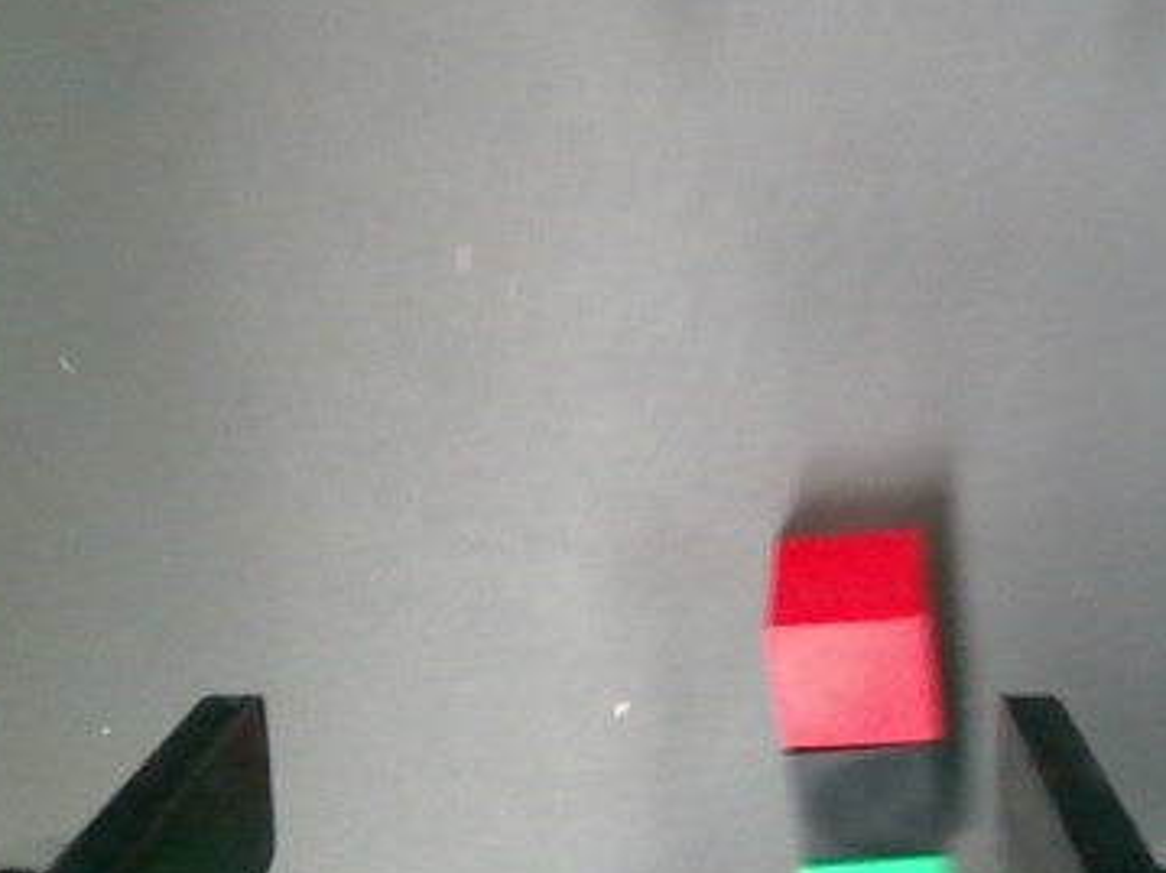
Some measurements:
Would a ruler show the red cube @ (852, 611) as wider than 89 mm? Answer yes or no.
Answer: no
